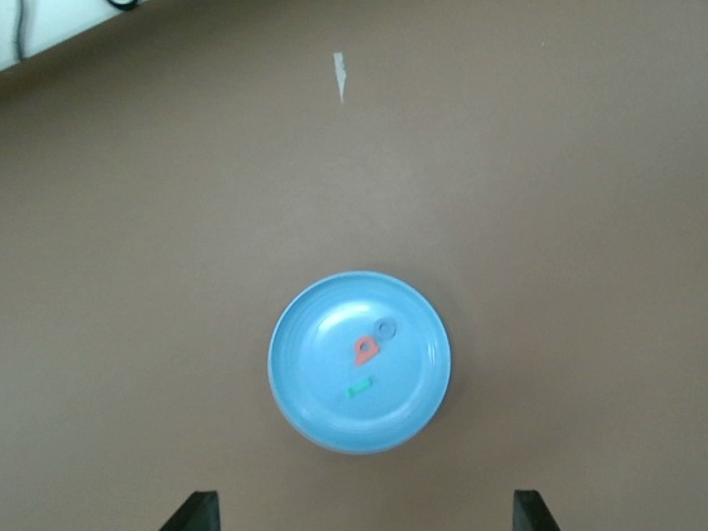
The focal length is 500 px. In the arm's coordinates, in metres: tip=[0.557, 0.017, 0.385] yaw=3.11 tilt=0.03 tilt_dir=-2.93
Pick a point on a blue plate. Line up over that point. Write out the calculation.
Blue plate: at (360, 346)
Where the gripper would land: (381, 340)
Error right in the picture: about -0.024 m
Error up in the picture: about -0.006 m
Picture right, in the arm's axes = (cos(yaw), sin(yaw)) = (cos(3.11), sin(3.11)) = (-1.000, 0.032)
Picture up, in the arm's axes = (-sin(yaw), cos(yaw)) = (-0.032, -1.000)
Move = error right * picture right + error up * picture up = -0.024 * (-1.000, 0.032) + (-0.006) * (-0.032, -1.000) = (0.024, 0.005) m
Goal = tip + move = (0.557, 0.017) + (0.024, 0.005) = (0.581, 0.022) m
Distance to move = sqrt(0.024^2 + 0.005^2) = 0.025 m
Already lined up (within 0.02 m)? 0.025 >= 0.02, so no
